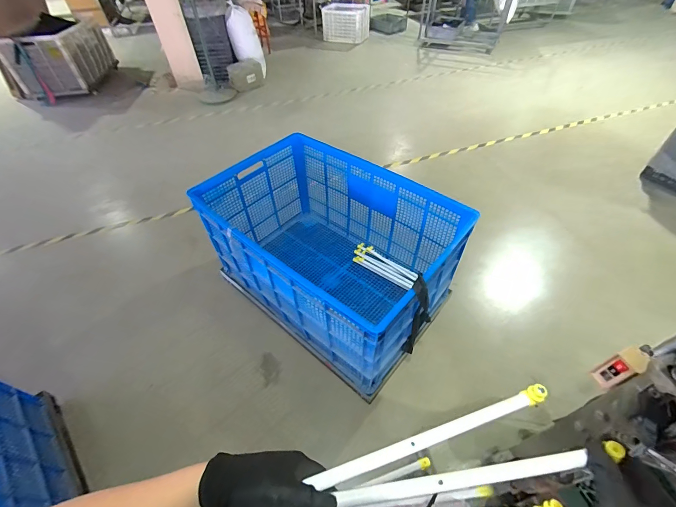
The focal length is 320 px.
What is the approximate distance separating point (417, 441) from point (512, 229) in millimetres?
2397

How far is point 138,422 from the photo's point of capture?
1.581 meters

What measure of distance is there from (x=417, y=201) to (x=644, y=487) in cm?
122.7

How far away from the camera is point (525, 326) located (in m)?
1.714

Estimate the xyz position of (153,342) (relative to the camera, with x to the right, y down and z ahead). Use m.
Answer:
(-1.023, 0.493, 1.767)

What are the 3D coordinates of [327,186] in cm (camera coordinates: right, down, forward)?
(-5.9, -39.1, 186.0)

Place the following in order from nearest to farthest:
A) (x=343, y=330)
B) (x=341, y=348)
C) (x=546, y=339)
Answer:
1. (x=343, y=330)
2. (x=341, y=348)
3. (x=546, y=339)

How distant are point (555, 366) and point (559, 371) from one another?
0.026 meters

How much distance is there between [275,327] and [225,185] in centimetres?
74.2

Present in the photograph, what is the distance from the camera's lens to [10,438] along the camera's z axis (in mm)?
1038

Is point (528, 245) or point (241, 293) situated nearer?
point (241, 293)

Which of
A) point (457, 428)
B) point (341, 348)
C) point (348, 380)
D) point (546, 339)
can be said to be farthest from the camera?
point (546, 339)

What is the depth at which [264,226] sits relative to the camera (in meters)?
1.917

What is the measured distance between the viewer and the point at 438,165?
108.79 inches

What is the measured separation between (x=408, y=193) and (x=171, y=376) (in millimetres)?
1522

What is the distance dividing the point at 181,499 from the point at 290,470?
0.109 m

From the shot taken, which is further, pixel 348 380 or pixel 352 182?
pixel 352 182

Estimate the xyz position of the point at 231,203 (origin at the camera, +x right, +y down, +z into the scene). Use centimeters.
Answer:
(-54.0, -25.4, 161.6)

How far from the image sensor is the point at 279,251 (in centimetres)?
196.2

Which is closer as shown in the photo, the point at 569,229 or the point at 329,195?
the point at 329,195

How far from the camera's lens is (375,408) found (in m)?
1.478

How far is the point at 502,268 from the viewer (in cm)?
231.8

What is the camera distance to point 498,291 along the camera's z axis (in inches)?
90.90
